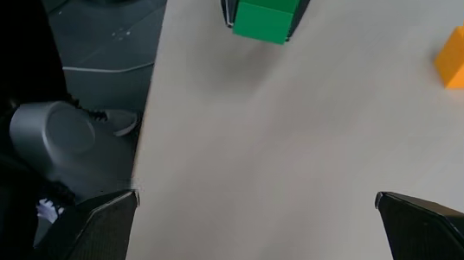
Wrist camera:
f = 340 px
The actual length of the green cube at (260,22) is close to 2.9 centimeters.
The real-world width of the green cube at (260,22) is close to 1.8 centimeters.
